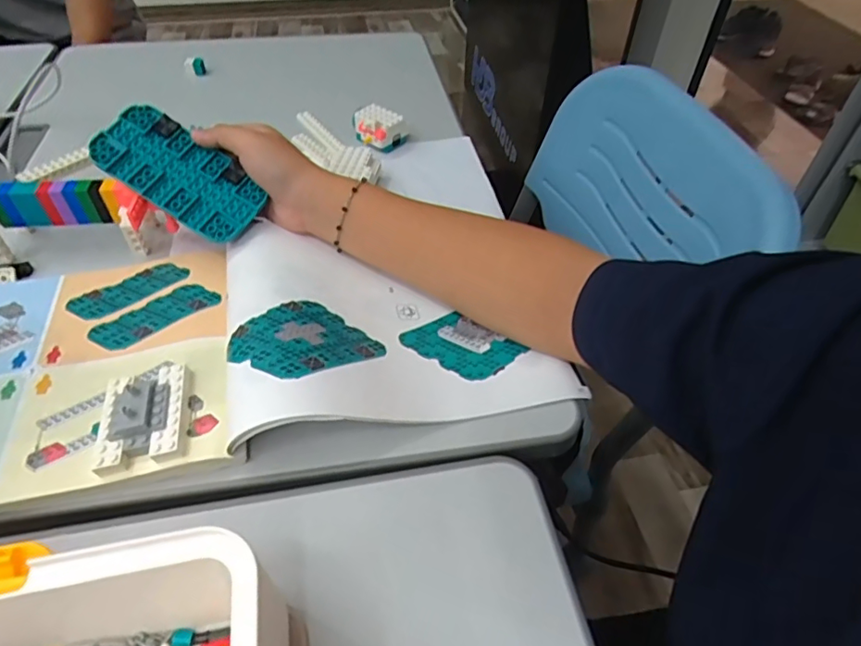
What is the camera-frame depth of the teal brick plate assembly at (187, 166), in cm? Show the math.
Edge pixels: (110, 125), (253, 221)
True span across the line of sight ≈ 13.2 cm
Span in pixels = √((253 - 110)² + (221 - 125)²) = 172 px
Focal length ≈ 540 px
Depth = focal length · true span / span in pixels = 540 · 13.2 / 172 = 41.4 cm
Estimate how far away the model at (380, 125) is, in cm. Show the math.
Edge pixels: (352, 117), (406, 138)
True span across the line of sight ≈ 6.2 cm
Span in pixels = √((406 - 352)² + (138 - 117)²) = 58 px
Depth = focal length · true span / span in pixels = 540 · 6.2 / 58 = 57.7 cm
